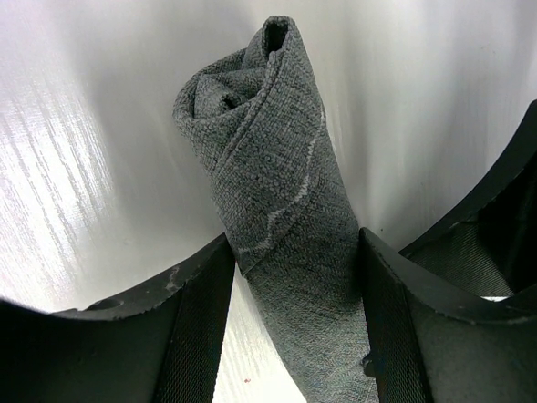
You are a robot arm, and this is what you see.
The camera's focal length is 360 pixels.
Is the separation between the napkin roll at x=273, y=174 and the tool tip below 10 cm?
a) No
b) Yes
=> b
